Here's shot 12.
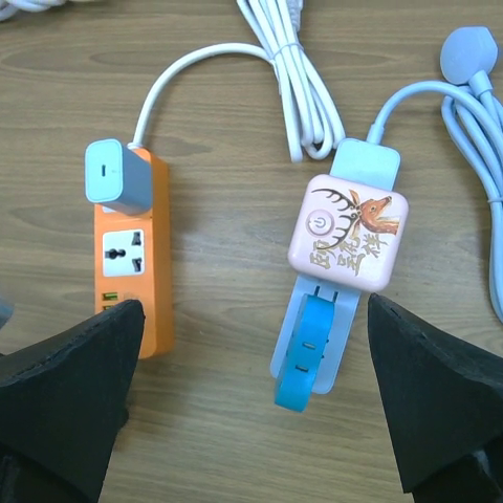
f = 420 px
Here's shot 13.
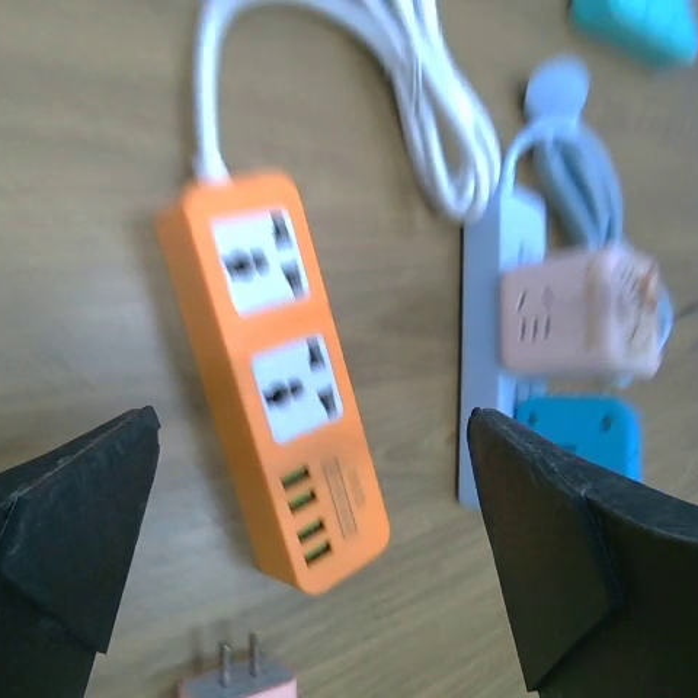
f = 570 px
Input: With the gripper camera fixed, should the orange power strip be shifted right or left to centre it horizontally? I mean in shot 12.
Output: Right
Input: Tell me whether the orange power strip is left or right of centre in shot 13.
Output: Left
